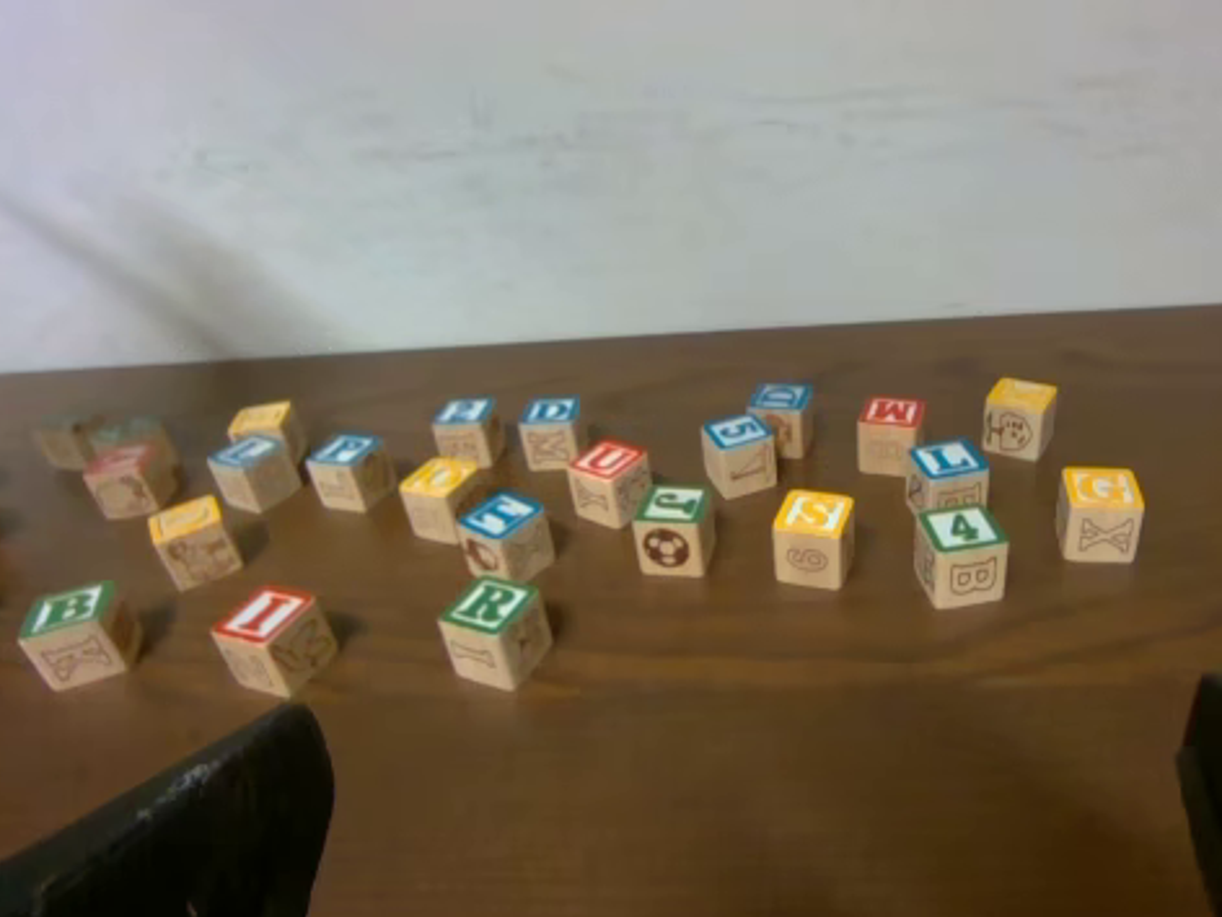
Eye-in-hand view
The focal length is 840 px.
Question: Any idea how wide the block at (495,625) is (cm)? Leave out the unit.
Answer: 4.6

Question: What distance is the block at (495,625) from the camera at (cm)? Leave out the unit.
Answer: 32.0

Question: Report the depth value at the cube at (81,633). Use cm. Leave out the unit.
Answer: 34.4

